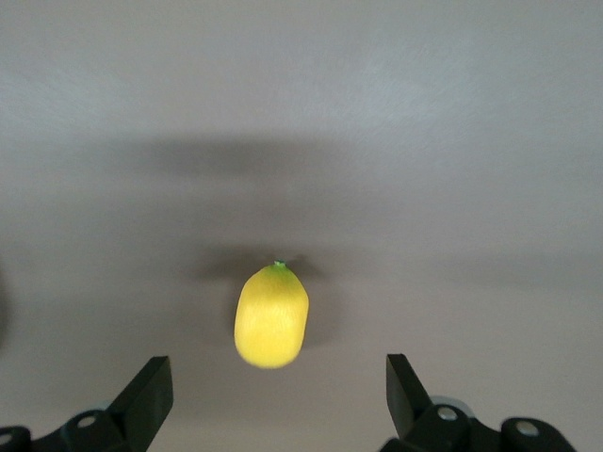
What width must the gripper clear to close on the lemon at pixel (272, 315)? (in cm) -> ~5.5cm.
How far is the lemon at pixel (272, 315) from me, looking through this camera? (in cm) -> ~27.2cm.
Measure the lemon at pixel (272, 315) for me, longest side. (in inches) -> ~3.4in.
